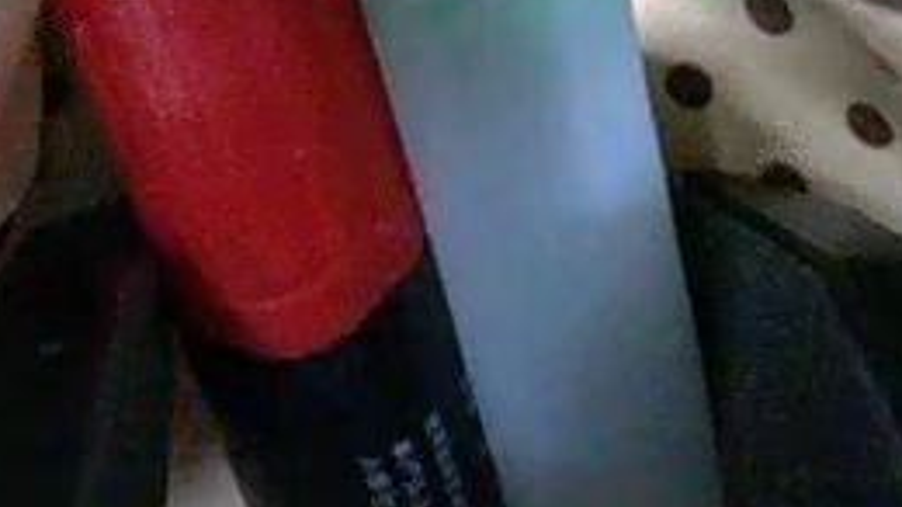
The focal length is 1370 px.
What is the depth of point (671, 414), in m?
0.09
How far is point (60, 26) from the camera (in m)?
0.08
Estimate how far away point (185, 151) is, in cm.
8.2
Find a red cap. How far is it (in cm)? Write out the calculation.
Pixel: (199, 1)
Edges: (90, 98), (355, 3)
Size in the image = √((355 − 90)² + (98 − 3)²) = 282 px
Actual size ≈ 1.7 cm
Distance from the camera = focal length × actual size ÷ size in the image = 1370 × 1.7 ÷ 282 = 8.3 cm
